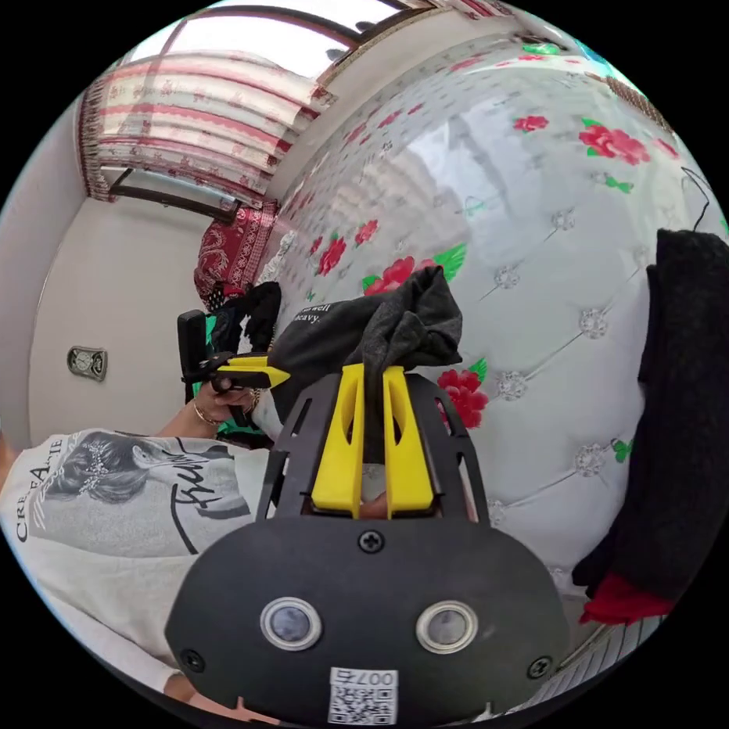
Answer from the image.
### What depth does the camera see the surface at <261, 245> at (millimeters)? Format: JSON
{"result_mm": 1842}

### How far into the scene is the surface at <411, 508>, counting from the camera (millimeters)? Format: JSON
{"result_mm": 56}

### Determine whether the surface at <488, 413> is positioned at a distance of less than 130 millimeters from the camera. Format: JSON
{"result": false}

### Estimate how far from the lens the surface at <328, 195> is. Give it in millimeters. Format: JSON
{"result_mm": 844}

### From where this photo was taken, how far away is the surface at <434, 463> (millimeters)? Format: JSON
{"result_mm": 67}

